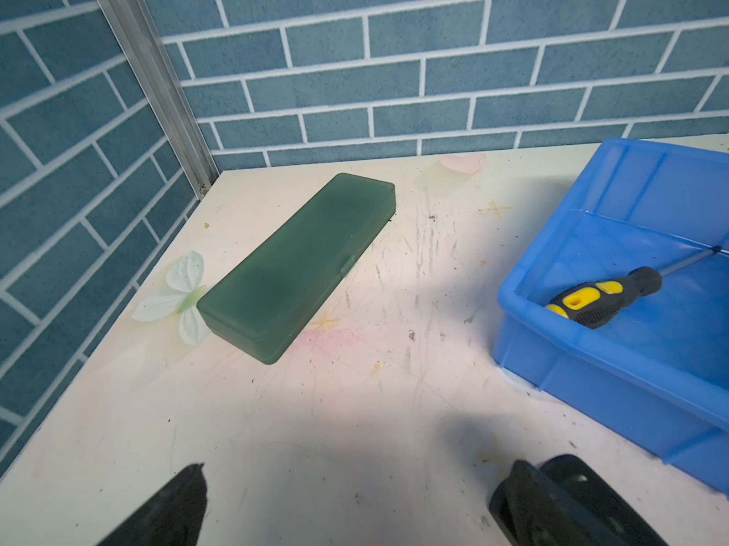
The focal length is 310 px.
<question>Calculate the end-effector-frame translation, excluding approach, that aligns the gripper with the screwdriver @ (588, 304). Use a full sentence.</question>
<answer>The alignment correction needed for the screwdriver @ (588, 304) in the gripper's frame is 13.9 centimetres to the right and 0.0 centimetres up.</answer>
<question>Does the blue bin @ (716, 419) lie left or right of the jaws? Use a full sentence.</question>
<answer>To center on the blue bin @ (716, 419), the arm must translate right.</answer>
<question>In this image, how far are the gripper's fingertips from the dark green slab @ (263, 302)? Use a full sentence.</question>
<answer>From the fingertips, the distance to the dark green slab @ (263, 302) comes to 14.4 centimetres.</answer>
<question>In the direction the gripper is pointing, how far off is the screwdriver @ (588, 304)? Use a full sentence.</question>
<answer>The gripper's remaining advance to be level with the screwdriver @ (588, 304) is 9.5 centimetres.</answer>
